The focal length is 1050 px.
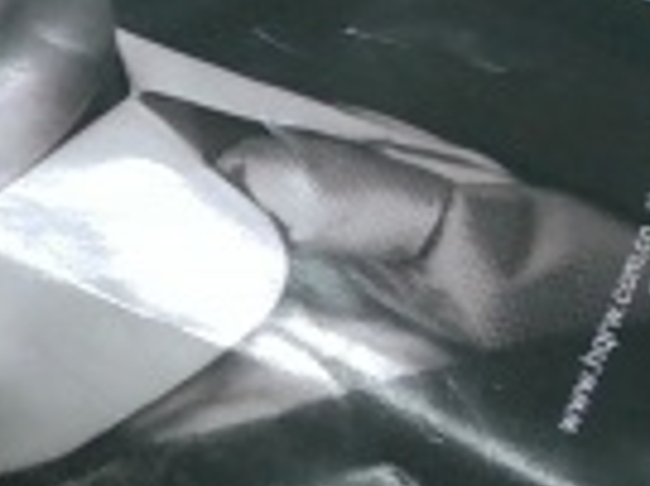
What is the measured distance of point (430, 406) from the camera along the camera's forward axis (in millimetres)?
83

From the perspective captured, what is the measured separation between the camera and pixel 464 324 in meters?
0.090

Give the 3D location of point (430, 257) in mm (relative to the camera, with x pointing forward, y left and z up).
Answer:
(101, -10, -1)

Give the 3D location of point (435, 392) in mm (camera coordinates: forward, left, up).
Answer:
(84, -9, -12)

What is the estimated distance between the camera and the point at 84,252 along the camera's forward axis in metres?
0.092

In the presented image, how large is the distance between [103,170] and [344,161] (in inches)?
0.96

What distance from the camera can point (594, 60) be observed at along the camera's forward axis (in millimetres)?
116

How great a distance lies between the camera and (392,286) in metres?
0.096

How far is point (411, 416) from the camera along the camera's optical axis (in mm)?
83

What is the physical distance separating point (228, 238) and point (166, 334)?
1.0 centimetres

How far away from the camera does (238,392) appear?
85 mm

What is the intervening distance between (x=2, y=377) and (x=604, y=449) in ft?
0.175

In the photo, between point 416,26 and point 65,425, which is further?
point 416,26

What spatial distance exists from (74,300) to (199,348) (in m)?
0.012

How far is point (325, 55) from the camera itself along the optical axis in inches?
4.00

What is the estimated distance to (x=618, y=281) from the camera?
103mm

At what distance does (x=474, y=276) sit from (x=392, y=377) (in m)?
0.019

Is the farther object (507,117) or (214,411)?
(507,117)

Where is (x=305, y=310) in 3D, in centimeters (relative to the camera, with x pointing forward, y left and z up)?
(8.8, 0.2, -0.6)
